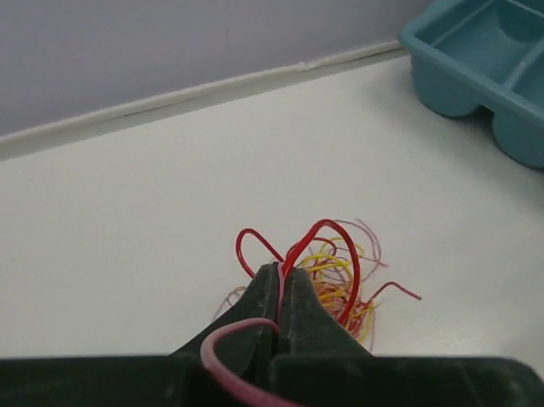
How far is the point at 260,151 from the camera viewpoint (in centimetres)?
53.4

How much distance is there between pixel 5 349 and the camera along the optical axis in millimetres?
387

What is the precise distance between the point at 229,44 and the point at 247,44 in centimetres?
2.6

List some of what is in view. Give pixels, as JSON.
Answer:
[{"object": "cables", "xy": [336, 271]}]

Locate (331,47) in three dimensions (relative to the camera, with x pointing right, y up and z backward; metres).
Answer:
(0.088, 0.227, -0.653)

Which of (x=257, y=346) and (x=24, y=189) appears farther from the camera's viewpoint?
(x=24, y=189)

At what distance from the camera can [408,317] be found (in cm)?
41.0

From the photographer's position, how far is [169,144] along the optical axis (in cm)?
53.7

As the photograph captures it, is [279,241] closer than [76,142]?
Yes

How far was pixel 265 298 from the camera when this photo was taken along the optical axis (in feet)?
0.360

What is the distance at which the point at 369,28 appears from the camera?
2.153 ft

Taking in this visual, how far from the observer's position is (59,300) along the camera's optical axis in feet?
1.363

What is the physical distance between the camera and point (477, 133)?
0.566 m

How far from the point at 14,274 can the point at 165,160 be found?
191mm

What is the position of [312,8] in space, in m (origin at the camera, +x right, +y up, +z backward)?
(0.053, 0.254, -0.589)

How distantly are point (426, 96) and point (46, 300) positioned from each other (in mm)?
496

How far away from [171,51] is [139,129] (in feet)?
0.329

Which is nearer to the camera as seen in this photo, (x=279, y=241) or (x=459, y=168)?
(x=279, y=241)
